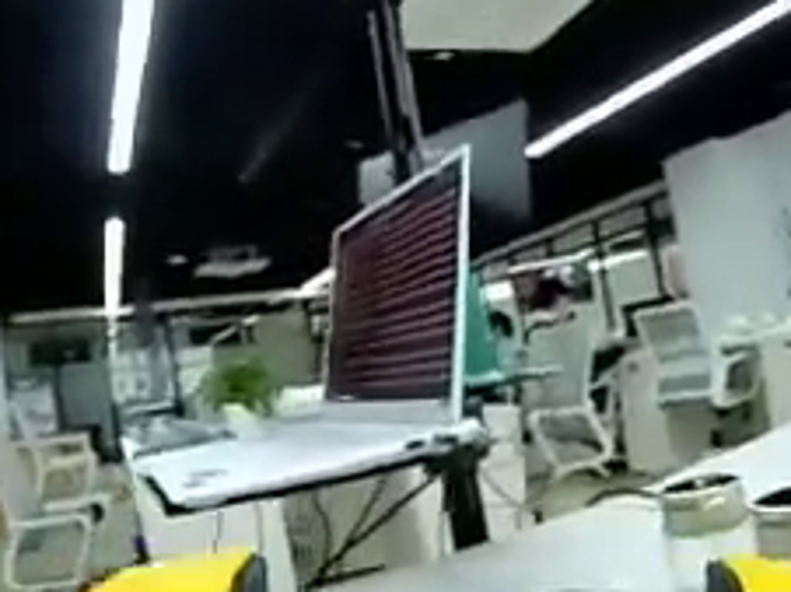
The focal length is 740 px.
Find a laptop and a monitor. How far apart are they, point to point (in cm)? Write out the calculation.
Laptop: at (393, 408), depth ~ 70.6 cm
Monitor: at (400, 257), depth ~ 75.2 cm
Difference in the image plane ~ 14.7 cm
Depth difference = 75.2 - 70.6 = 4.6 cm
Total distance = sqrt(difference in the image plane**2 + depth difference**2) = sqrt(14.7**2 + 4.6**2) = 15.4 cm
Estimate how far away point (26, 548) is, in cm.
201.3
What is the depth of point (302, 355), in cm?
528.8
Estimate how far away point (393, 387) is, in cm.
71.6
